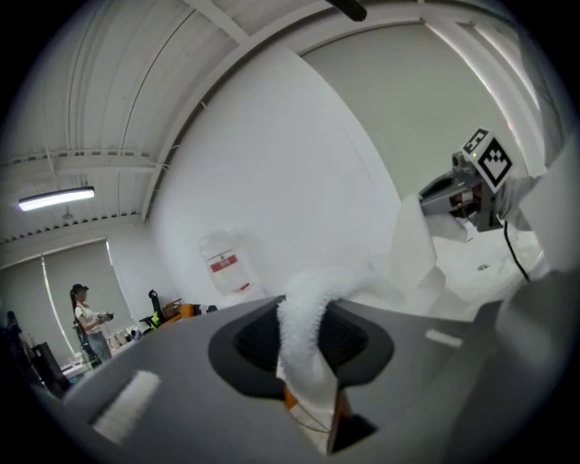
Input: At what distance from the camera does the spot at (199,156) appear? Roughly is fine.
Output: Approximately 1098 mm.
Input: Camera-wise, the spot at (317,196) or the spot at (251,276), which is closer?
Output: The spot at (317,196).
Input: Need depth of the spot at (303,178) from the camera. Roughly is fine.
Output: Approximately 733 mm.
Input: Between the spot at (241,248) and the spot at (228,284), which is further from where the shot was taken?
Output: The spot at (241,248).
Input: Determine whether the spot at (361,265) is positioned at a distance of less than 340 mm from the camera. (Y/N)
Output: N.
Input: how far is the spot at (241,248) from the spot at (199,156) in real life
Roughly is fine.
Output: Approximately 1026 mm.
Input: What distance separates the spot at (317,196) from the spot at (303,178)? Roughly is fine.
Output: Approximately 130 mm.
